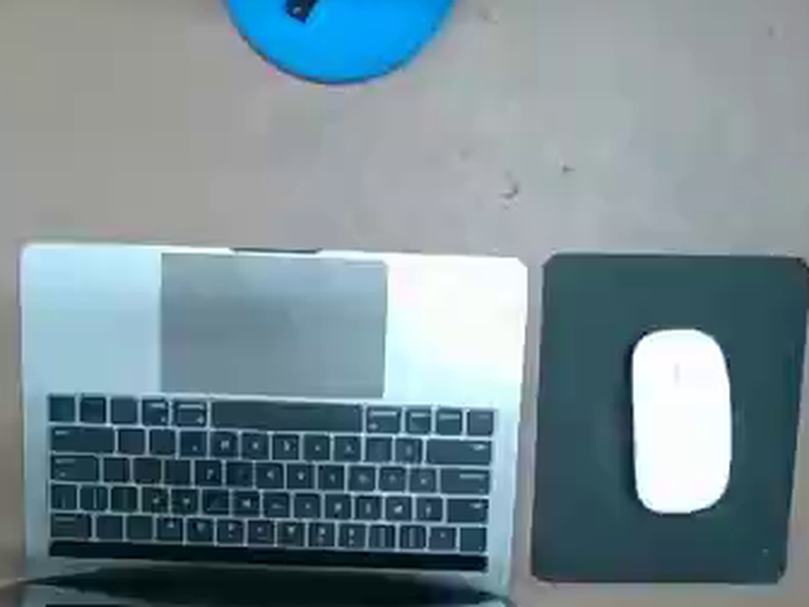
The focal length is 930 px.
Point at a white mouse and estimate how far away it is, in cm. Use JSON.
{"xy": [685, 446], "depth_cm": 55.8}
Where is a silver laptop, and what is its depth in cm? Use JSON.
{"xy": [239, 410], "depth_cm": 57.4}
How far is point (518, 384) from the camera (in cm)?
57.2
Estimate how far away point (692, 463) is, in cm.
56.0
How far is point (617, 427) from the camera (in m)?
0.580
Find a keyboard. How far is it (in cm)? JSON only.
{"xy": [347, 485], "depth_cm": 58.1}
